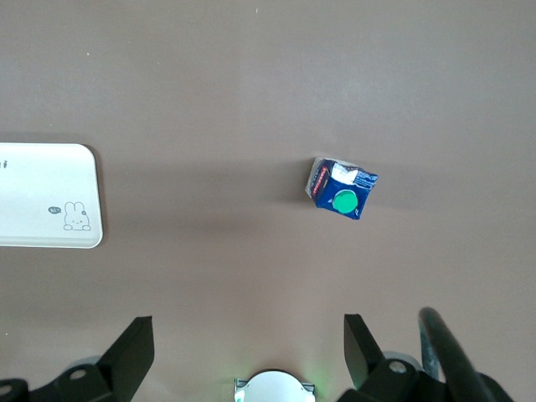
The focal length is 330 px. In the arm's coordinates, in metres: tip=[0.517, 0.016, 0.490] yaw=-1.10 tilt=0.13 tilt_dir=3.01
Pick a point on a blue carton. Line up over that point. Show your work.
Blue carton: at (339, 186)
Where the gripper would land: (280, 177)
Error right in the image: about 0.086 m
Error up in the image: about 0.018 m (measured in the arm's xy plane; from this camera angle, the point appears below the landing spot)
Image right, in the arm's axes = (cos(yaw), sin(yaw)) = (cos(-1.10), sin(-1.10)) = (0.454, -0.891)
Image up, in the arm's axes = (-sin(yaw), cos(yaw)) = (0.891, 0.454)
Move = error right * image right + error up * image up = 0.086 * (0.454, -0.891) + 0.018 * (0.891, 0.454) = (0.055, -0.068) m
New position = tip + move = (0.517, 0.016) + (0.055, -0.068) = (0.572, -0.052) m
Distance to move = sqrt(0.055^2 + (-0.068)^2) = 0.087 m
Lined up already (within 0.02 m)? 0.087 >= 0.02, so no
